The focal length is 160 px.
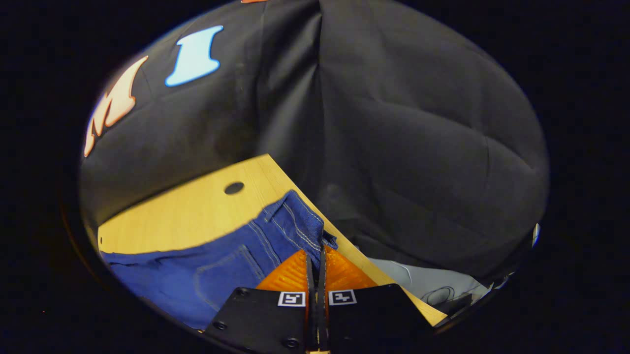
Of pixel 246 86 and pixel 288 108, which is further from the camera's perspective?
pixel 288 108

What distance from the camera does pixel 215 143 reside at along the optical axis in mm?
379

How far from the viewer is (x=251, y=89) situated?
345mm

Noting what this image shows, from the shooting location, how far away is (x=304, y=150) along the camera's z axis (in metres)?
0.593

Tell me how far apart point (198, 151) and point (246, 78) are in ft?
0.887

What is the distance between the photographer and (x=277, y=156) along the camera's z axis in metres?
0.534

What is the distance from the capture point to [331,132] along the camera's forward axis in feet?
1.961

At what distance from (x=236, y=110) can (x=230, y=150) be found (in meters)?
0.138

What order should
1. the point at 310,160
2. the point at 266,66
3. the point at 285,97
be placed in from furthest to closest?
the point at 310,160 → the point at 285,97 → the point at 266,66

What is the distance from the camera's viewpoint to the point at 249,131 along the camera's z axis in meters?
0.424

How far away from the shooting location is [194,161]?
36.1 centimetres

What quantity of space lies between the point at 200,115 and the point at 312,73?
0.408 meters

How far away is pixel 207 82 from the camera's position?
0.826ft

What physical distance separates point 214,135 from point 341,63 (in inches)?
21.05

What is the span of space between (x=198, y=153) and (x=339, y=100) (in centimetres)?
52.2

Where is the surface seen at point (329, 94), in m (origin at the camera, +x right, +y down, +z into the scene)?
(0.051, -0.364, 0.500)

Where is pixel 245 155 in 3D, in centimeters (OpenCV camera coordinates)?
(-22.6, -9.3, 46.4)

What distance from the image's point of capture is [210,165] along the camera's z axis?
407 mm

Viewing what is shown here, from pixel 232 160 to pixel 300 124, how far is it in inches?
10.62

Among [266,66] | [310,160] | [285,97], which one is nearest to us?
[266,66]

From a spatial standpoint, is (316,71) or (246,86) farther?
(316,71)

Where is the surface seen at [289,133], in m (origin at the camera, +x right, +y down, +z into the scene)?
(-0.091, -0.182, 0.512)

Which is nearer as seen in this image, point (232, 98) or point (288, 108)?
point (232, 98)
